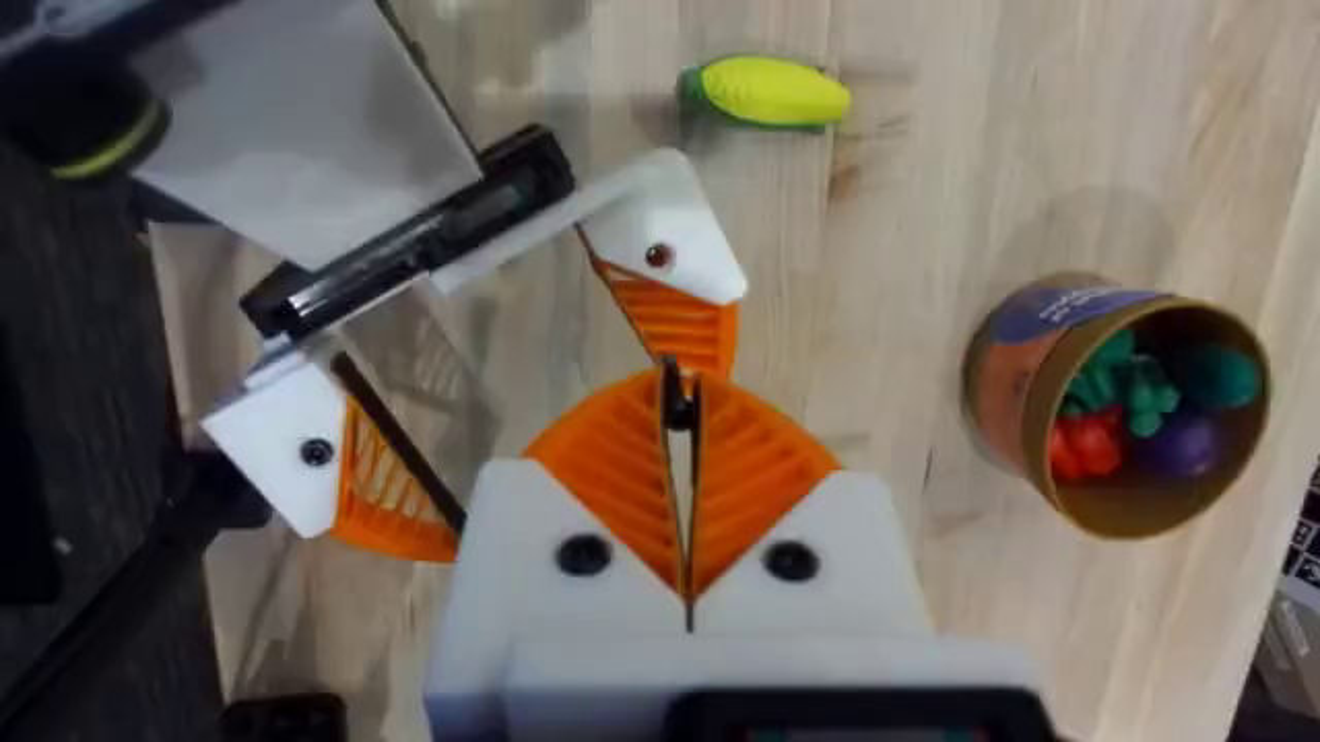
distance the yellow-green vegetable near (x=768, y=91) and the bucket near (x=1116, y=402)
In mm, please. 265 millimetres
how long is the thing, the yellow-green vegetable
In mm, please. 92 millimetres
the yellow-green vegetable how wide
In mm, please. 37 millimetres
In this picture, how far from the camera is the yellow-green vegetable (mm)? 387 millimetres
